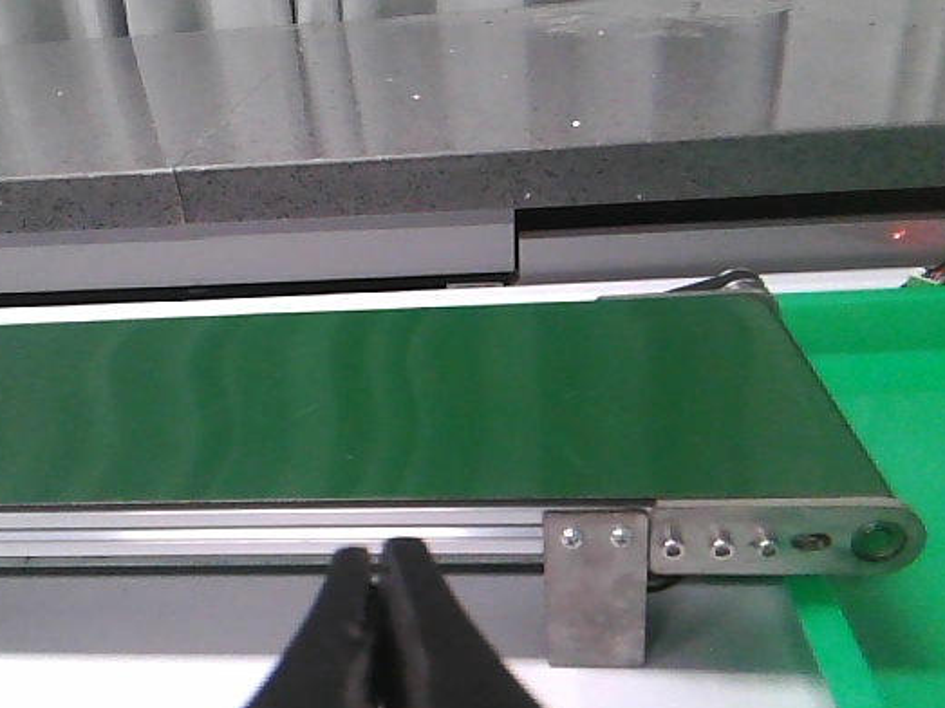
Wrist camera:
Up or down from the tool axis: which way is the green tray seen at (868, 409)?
Down.

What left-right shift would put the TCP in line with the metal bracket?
Right by 7.3 cm.

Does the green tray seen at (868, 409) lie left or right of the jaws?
Right.

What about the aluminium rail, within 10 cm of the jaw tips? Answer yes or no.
No.

